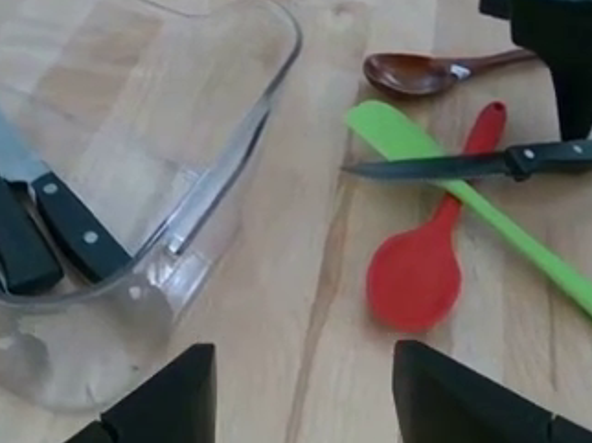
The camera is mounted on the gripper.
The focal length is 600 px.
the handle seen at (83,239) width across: 2.0 cm
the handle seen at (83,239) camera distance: 26.0 cm
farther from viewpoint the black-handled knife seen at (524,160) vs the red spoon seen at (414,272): the black-handled knife
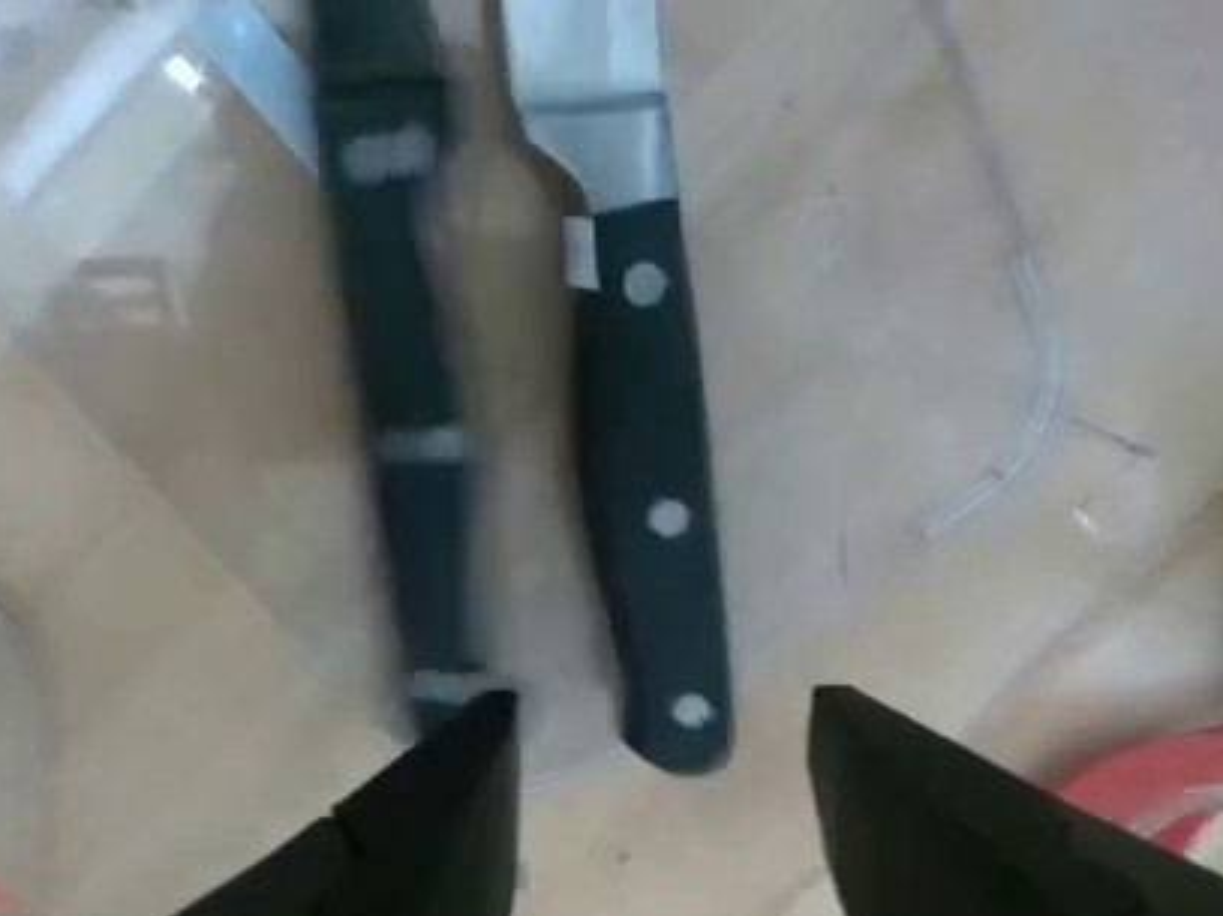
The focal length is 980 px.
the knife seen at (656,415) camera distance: 14.3 cm
